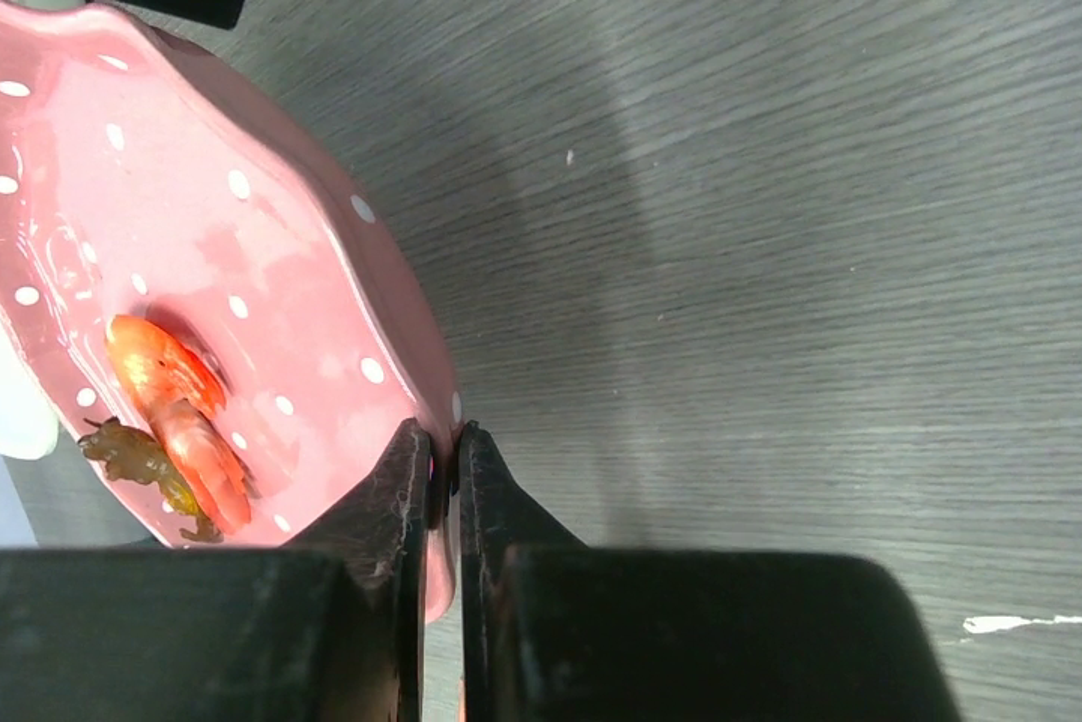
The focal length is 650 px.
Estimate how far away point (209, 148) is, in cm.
14.3
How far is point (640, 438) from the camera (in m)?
0.206
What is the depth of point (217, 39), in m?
0.274
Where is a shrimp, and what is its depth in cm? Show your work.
Location: (170, 384)
Opposite edges: (125, 316), (250, 505)
Apparent span = sqrt((250 - 125)^2 + (505 - 316)^2) = 227 px
Actual span ≈ 6.9 cm
Depth = focal length * actual span / apparent span = 650 * 6.9 / 227 = 19.8 cm
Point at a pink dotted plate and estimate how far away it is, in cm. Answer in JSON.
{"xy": [152, 202], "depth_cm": 16.7}
